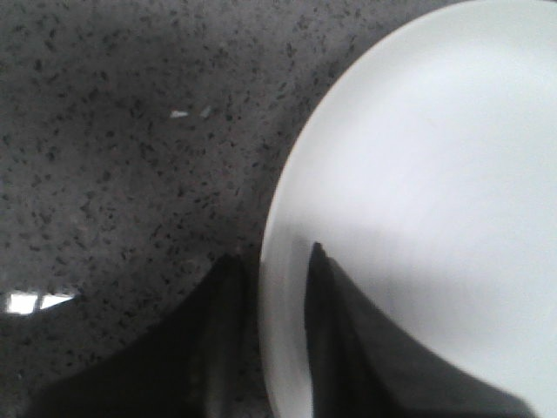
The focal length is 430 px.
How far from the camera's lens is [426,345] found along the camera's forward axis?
14.2 centimetres

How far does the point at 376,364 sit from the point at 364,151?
0.081 metres

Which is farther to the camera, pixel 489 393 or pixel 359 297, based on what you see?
pixel 359 297

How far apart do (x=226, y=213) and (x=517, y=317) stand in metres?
0.110

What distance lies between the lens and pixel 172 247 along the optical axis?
13.0 cm

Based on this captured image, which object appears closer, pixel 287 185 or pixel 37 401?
pixel 37 401

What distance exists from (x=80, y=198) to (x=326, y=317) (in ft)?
0.255

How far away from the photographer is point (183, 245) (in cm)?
13.1

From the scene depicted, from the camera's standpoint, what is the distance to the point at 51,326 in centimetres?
12.0

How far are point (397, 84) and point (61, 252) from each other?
116mm

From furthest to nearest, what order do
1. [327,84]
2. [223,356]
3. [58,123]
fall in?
[327,84], [58,123], [223,356]

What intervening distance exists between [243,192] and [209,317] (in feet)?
0.180

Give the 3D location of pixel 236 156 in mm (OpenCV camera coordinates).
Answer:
(-14, -11, 137)

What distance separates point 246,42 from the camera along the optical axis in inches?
5.53

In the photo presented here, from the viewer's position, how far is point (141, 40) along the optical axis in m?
0.132

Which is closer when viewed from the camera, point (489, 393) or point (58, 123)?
point (489, 393)

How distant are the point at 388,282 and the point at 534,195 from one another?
6.7cm

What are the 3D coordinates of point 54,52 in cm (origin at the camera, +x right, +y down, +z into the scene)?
(-6.5, -4.0, 12.5)

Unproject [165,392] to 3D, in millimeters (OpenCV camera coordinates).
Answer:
(-16, 29, 61)

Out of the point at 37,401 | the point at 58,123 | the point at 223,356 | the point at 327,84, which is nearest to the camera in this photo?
the point at 37,401

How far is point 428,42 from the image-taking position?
0.141 m

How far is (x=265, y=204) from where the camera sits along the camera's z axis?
0.453ft

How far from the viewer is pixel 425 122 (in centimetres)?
14.7
